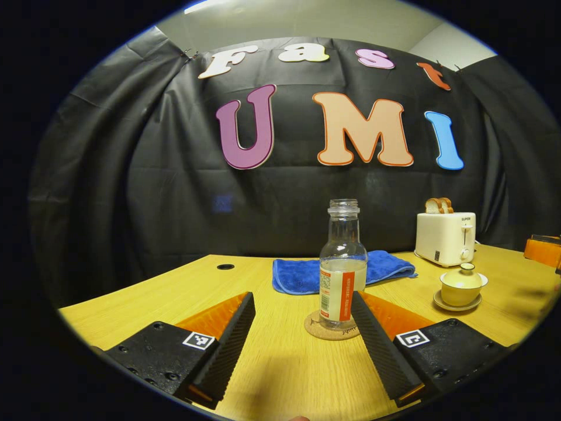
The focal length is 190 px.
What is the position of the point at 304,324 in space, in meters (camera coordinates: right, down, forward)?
(0.030, 0.197, 0.236)

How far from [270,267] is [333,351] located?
37.4 cm

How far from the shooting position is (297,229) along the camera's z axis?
59.6 centimetres

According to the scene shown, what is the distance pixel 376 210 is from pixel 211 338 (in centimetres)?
59.4

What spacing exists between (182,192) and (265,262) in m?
0.45

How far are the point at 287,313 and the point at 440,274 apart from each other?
14.66 inches

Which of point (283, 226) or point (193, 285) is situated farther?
point (283, 226)

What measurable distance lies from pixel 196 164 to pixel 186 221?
0.26m

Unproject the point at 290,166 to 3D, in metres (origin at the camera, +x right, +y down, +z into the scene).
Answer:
(0.029, -0.164, 0.598)

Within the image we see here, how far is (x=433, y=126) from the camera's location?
47.6 cm

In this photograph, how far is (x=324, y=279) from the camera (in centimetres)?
21.7

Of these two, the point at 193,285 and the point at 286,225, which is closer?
the point at 193,285

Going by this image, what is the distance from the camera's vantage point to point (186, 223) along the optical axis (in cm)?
66.9

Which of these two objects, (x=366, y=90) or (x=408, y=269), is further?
(x=366, y=90)

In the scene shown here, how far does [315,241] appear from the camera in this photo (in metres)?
0.58

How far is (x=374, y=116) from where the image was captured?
20.81 inches

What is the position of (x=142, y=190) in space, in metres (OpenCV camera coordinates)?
(-0.557, -0.090, 0.601)

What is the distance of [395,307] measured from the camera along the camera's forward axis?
0.09 metres

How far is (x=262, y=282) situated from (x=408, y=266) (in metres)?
0.35

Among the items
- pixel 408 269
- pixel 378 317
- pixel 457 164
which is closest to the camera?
pixel 378 317

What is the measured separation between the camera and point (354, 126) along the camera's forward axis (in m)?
0.54

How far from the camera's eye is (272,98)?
1.985 feet

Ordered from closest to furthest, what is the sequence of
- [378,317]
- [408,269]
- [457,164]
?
[378,317] < [408,269] < [457,164]
